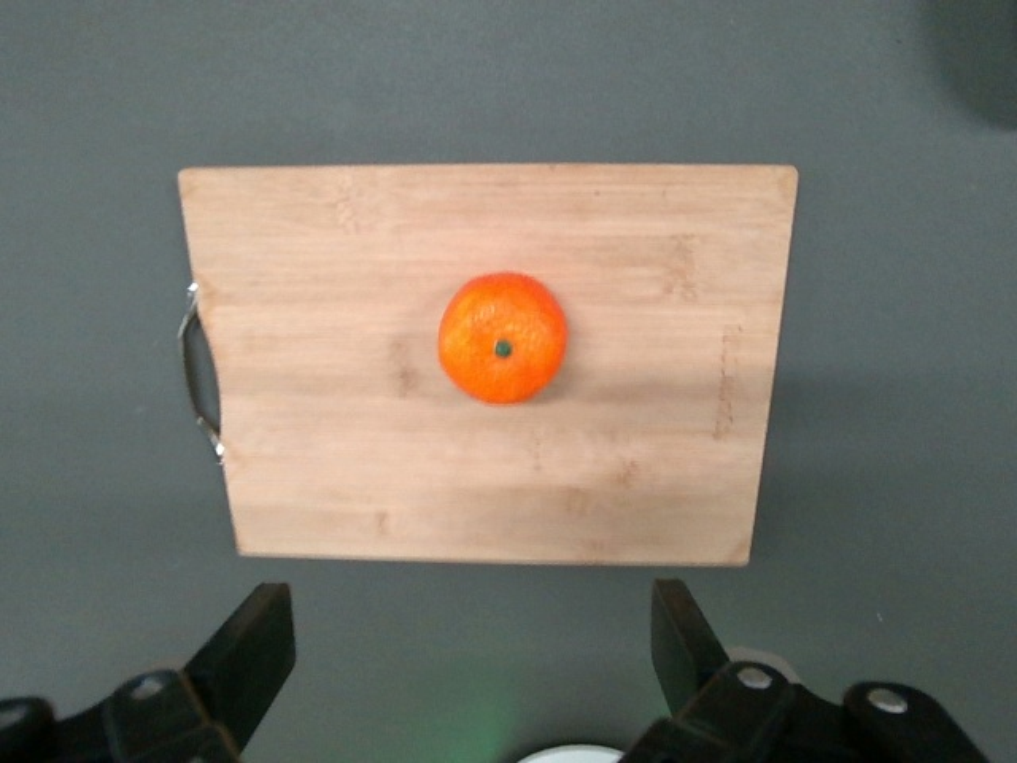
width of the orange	62 mm.
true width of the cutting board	324 mm.
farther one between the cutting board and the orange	The cutting board.
